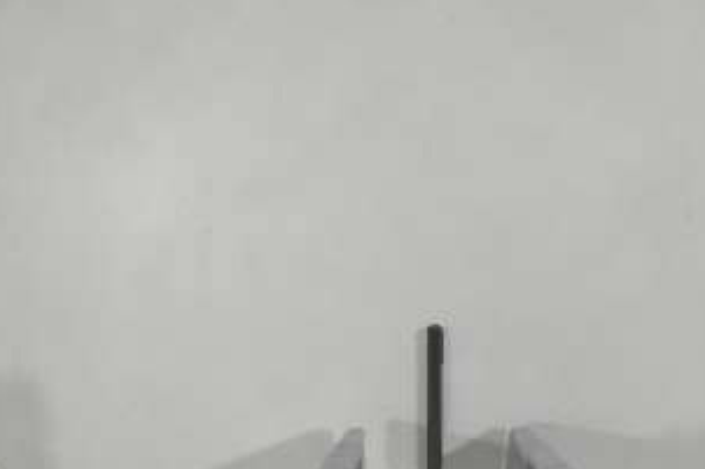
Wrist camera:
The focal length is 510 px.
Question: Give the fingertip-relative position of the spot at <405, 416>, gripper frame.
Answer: 0.9 centimeters left, 0.8 centimeters up, 0.9 centimeters forward

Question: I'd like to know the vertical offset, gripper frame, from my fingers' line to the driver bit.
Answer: 1.4 centimeters up

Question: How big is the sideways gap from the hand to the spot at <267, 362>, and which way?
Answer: 4.9 centimeters left

